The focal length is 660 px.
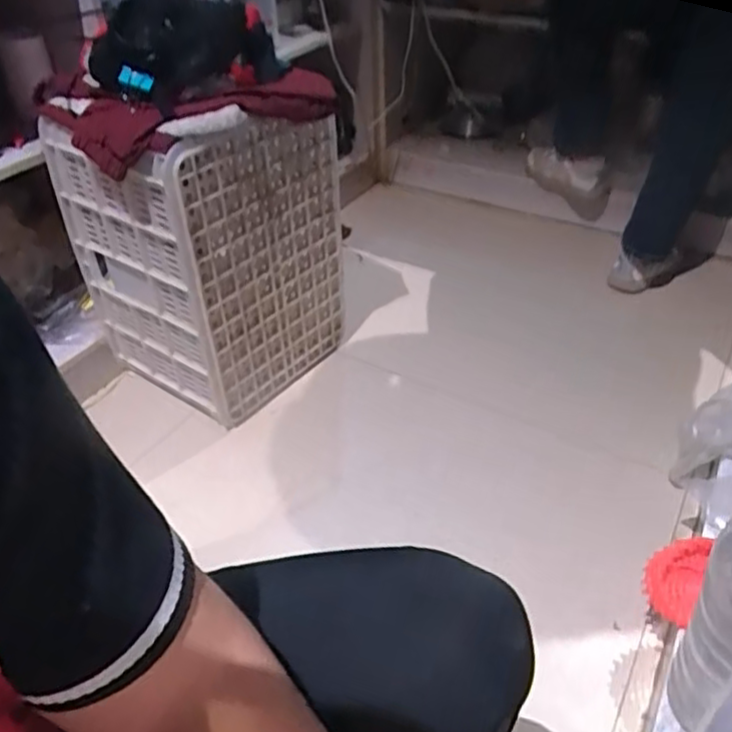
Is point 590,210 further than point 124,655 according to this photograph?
Yes

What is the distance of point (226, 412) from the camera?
115.0cm

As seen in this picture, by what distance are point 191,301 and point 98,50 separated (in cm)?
36.5

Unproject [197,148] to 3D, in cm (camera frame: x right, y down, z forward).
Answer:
(-22.2, -28.6, 87.3)

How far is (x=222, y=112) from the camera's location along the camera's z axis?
87.0cm

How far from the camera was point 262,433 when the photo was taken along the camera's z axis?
3.838 feet

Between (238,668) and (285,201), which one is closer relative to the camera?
(238,668)

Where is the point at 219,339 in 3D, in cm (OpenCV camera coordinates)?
(-23.5, -4.2, 106.6)

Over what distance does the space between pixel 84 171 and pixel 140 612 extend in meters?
0.86

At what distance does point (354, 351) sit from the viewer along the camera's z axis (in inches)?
53.78

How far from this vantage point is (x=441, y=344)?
1.31 meters

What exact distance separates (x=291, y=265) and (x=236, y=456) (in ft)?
1.13

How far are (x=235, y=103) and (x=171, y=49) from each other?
0.10 m

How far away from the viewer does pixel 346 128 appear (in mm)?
1820

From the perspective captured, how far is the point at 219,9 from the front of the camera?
94.6 cm

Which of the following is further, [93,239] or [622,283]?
[622,283]

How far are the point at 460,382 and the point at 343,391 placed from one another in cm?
22.9

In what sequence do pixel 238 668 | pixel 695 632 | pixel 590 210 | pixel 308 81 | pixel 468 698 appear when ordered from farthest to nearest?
pixel 590 210
pixel 308 81
pixel 695 632
pixel 468 698
pixel 238 668

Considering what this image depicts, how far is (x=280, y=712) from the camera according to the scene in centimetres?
31.6

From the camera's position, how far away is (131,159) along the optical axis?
86.8 cm

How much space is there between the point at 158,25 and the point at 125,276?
1.246ft

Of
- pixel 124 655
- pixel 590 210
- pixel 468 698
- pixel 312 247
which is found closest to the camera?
pixel 124 655

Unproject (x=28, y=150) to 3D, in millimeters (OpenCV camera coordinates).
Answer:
(-520, -332, 1023)
